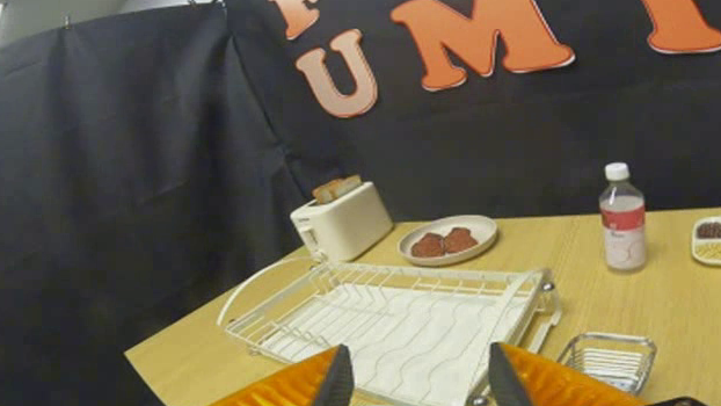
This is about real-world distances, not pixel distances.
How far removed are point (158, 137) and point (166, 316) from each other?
650 millimetres

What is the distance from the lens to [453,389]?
34.5 centimetres

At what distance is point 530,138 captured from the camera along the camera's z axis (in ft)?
2.240

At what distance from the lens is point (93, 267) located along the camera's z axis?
922 millimetres

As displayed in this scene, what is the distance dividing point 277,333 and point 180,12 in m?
1.235

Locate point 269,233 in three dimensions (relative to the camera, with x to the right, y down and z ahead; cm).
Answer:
(-31.0, 11.6, 125.9)

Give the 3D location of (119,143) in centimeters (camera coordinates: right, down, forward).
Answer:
(-74.4, -21.6, 98.7)

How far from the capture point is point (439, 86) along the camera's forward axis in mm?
766

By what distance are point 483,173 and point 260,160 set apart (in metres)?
0.751

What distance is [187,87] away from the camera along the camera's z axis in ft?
3.652

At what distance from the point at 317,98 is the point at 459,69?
450mm

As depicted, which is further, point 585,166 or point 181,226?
point 181,226

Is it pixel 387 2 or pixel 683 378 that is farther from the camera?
pixel 387 2

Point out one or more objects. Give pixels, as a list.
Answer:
- white wire dish rack (394,324)

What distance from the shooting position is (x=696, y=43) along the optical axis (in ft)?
1.254

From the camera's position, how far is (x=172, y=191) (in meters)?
1.101

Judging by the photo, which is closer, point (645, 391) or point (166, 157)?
point (645, 391)

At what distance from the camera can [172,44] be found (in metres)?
1.071
